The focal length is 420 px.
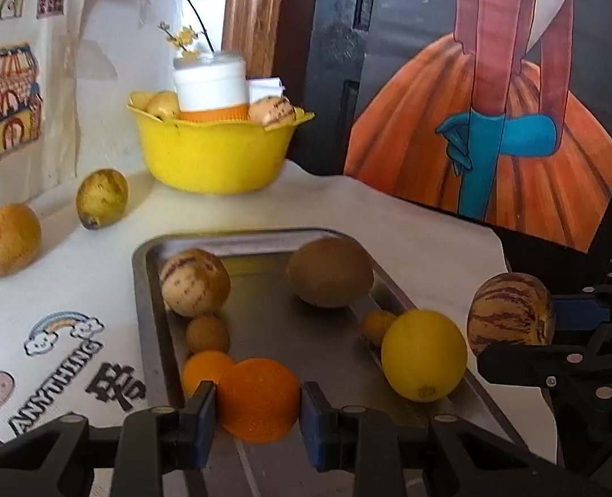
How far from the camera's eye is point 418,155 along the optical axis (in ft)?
2.588

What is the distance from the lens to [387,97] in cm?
74.4

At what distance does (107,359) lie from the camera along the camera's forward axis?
0.775 feet

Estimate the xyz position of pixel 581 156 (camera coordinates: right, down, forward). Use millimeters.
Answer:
(575, -204, 725)

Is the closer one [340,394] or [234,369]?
[234,369]

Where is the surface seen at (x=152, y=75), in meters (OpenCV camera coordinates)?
(-0.196, -0.234, 0.499)

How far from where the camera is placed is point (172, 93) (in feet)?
1.530

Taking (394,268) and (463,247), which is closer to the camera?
(394,268)

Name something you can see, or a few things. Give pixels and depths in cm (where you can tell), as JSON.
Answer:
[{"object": "small yellow fruit", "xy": [379, 325]}, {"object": "metal tray", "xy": [270, 334], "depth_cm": 28.8}, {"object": "lemon", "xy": [424, 353], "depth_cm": 23.2}, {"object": "yellow bowl", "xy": [216, 153], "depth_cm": 41.9}, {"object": "kiwi", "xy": [330, 271], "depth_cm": 30.7}, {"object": "small brown fruit", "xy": [207, 334], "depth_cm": 24.6}]

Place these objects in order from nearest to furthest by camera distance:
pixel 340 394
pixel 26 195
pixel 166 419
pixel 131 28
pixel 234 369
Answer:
pixel 166 419
pixel 234 369
pixel 340 394
pixel 26 195
pixel 131 28

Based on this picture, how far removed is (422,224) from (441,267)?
0.103 metres

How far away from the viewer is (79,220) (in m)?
0.380

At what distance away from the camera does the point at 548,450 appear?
8.89 inches

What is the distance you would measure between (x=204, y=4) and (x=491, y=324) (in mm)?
539

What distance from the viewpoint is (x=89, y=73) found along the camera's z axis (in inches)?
15.27

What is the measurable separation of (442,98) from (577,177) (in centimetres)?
33.7

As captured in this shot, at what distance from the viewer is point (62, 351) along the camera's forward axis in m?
0.231

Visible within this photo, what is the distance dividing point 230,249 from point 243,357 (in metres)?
0.131
